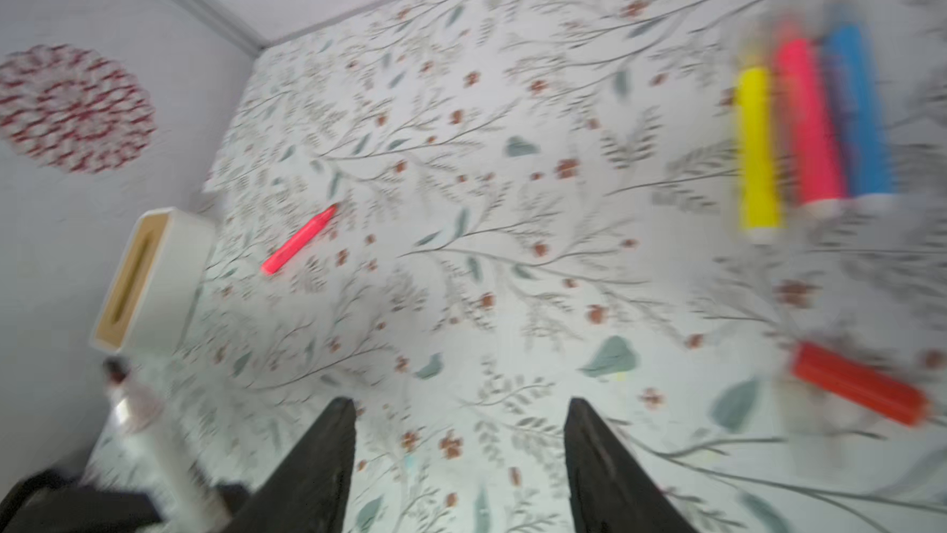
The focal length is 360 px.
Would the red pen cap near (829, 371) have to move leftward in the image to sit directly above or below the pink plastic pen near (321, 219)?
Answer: Yes.
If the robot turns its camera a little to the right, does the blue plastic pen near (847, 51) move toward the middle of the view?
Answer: Yes.
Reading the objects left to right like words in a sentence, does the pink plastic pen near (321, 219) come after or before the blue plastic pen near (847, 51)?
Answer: Before.
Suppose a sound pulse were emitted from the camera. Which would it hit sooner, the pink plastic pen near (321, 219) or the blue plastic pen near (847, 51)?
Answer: The blue plastic pen.
